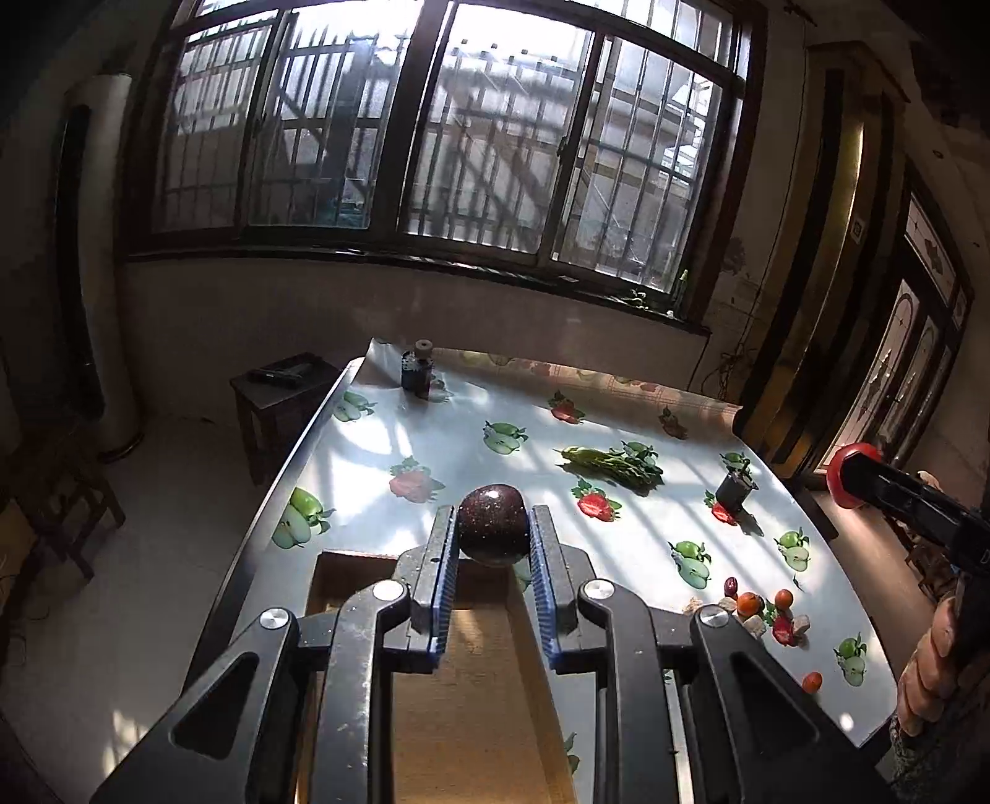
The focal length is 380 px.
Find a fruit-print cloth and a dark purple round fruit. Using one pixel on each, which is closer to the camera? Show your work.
Fruit-print cloth: at (400, 456), depth: about 54.1 cm
Dark purple round fruit: at (493, 523), depth: about 10.9 cm
Comparison: 10.9 < 54.1
Closer: dark purple round fruit
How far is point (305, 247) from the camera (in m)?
1.191
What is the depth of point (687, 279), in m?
1.349
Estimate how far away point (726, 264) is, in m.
1.267
